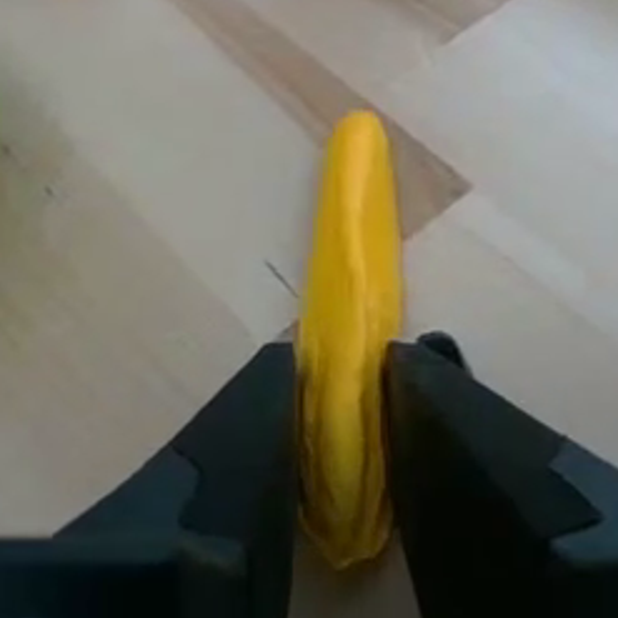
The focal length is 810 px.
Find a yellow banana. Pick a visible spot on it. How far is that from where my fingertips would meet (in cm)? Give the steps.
Where the fingertips would meet: at (335, 377), depth ≈ 11.0 cm
Yellow banana: at (349, 324), depth ≈ 10.5 cm
Forward = object depth - fingertip depth = 10.5 - 11.0 = -0.5 cm
Right of the fingertips ≈ 0.1 cm
Down from the fingertips ≈ -0.8 cm
Straight-line distance = sqrt(forward^2 + right^2 + down^2) = sqrt((-0.5)^2 + 0.1^2 + (-0.8)^2) = 0.9 cm
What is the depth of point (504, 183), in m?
0.13
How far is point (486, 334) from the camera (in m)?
0.11
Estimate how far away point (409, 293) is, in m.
0.12
